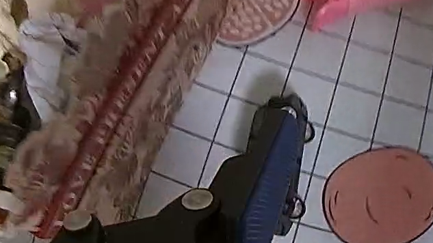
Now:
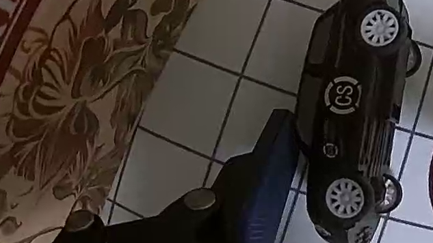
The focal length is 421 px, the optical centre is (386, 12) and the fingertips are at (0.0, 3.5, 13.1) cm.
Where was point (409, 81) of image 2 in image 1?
[307, 145]
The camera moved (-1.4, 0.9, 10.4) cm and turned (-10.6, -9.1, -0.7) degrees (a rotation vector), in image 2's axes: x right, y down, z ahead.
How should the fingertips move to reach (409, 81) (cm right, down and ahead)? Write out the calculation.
Same point in image 1: (307, 145)
Lens distortion: too large to triangulate
Depth ~ 13.6 cm
Right of the camera = (x - centre x) * depth / focal length = (409 - 386) * 13.6 / 421 = 0.7 cm
Down from the camera = (y - centre y) * depth / focal length = (81 - 12) * 13.6 / 421 = 2.2 cm
Offset = (right, down, depth) - fingertips = (0.7, 2.2, 13.6) - (0.0, 3.5, 13.1) = (0.7, -1.3, 0.5) cm
Between the fingers? maybe
